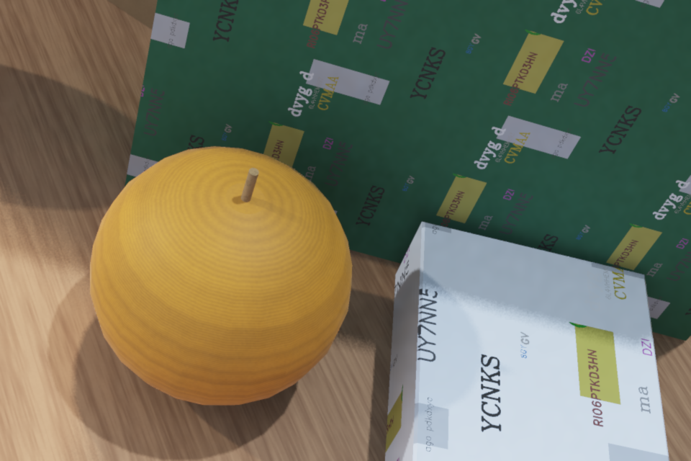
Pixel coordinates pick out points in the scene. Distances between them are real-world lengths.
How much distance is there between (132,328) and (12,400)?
0.048m

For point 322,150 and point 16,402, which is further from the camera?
point 322,150

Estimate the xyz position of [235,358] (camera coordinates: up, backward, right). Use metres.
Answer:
(-0.032, -0.275, -0.027)

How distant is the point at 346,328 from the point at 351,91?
0.076 metres

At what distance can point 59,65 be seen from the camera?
0.383 meters

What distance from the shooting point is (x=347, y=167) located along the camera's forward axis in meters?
0.336

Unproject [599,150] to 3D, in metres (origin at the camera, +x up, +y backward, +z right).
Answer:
(0.023, -0.318, 0.073)

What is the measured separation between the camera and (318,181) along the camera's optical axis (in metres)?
0.342

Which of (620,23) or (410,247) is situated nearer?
(620,23)

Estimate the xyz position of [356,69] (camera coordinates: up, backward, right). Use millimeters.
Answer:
(44, -307, 3)

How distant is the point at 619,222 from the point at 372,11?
0.346 ft

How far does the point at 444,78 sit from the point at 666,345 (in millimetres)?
134

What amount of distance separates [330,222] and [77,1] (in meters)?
0.168

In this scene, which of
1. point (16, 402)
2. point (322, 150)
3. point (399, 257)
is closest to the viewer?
point (16, 402)

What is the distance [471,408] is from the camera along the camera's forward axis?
302 millimetres

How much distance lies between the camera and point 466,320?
0.321 metres

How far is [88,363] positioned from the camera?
31.3 centimetres

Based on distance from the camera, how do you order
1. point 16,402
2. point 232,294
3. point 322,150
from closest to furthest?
point 232,294 → point 16,402 → point 322,150

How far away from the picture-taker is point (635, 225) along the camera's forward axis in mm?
339

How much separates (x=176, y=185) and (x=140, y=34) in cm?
14.0

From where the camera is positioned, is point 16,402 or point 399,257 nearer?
point 16,402

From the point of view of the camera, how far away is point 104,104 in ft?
1.235

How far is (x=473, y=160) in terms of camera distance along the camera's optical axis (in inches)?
12.88
